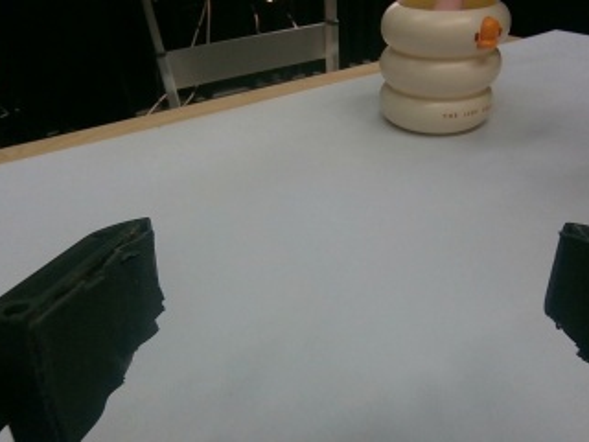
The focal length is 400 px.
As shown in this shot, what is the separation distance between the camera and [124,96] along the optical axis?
5.257 ft

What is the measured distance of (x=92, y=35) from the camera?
1493mm

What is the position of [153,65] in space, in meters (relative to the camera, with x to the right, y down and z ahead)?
(-0.563, -0.625, 1.618)

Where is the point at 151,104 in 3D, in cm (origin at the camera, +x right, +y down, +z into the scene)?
(-60.3, -49.7, 171.6)

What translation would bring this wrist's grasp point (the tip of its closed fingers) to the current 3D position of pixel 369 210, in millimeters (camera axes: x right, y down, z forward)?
(34, -13, 153)

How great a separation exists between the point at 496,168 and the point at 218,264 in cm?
21.6

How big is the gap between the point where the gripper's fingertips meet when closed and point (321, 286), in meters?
0.108

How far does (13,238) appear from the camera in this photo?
27.6 centimetres

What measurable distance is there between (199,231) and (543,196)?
233mm

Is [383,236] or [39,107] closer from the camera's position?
[383,236]

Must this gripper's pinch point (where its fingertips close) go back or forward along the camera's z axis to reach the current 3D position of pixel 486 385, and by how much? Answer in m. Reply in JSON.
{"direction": "forward", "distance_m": 0.051}

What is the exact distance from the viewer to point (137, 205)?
0.295 meters

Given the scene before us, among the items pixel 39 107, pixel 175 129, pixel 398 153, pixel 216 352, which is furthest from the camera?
pixel 39 107

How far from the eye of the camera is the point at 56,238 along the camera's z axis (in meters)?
0.273

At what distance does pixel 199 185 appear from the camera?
1.021 ft

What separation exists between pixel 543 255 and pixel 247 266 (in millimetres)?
169

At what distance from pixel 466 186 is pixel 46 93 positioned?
1.787 meters

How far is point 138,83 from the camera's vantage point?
5.372 ft

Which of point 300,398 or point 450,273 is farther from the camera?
point 450,273

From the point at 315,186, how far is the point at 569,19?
36.06 inches

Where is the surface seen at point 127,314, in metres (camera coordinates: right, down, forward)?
(-0.032, 0.018, 0.079)

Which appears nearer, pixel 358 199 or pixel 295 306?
pixel 295 306

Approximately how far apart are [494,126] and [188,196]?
0.272 meters

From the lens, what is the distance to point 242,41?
5.470 feet

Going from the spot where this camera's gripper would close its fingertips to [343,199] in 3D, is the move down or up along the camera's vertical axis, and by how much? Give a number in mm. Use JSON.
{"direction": "up", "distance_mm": 21}

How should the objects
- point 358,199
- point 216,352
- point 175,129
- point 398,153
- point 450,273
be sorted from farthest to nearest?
point 175,129 → point 398,153 → point 358,199 → point 450,273 → point 216,352

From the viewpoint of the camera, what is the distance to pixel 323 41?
1794mm
